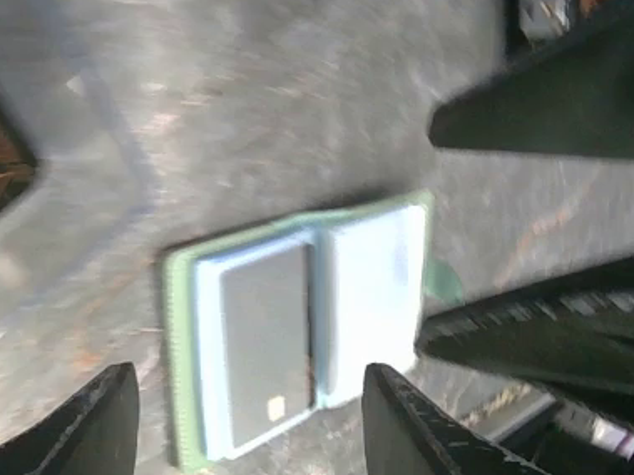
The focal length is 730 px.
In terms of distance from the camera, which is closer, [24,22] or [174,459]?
[24,22]

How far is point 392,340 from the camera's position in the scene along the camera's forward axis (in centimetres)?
38.2

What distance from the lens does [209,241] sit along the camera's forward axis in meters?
0.296

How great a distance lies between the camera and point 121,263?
0.270 meters

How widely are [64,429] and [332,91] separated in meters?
0.254

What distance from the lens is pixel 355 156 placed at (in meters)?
0.354

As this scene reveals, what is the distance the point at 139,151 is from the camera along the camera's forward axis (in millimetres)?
267

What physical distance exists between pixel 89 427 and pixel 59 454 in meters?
0.010

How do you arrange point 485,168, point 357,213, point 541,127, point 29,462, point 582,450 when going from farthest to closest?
point 582,450 → point 485,168 → point 357,213 → point 541,127 → point 29,462

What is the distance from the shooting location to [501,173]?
1.497 ft

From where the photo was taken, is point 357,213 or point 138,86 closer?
point 138,86

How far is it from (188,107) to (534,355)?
0.168 meters

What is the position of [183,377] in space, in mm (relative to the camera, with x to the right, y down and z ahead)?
(-57, 59, 300)

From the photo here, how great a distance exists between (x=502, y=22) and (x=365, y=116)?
120mm

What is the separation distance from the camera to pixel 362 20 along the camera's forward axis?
0.339 m

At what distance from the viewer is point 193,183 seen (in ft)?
0.944

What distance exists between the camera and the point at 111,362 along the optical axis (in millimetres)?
275

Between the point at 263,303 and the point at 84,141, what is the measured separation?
0.106 meters

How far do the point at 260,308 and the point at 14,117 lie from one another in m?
0.132

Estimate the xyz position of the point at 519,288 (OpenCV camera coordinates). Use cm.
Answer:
(4.3, 1.1, 15.9)

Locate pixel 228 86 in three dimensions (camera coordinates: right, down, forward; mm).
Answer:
(-36, -60, 290)

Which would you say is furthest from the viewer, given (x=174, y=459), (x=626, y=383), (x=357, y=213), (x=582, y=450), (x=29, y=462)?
(x=582, y=450)

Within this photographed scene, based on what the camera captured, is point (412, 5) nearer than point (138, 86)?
No
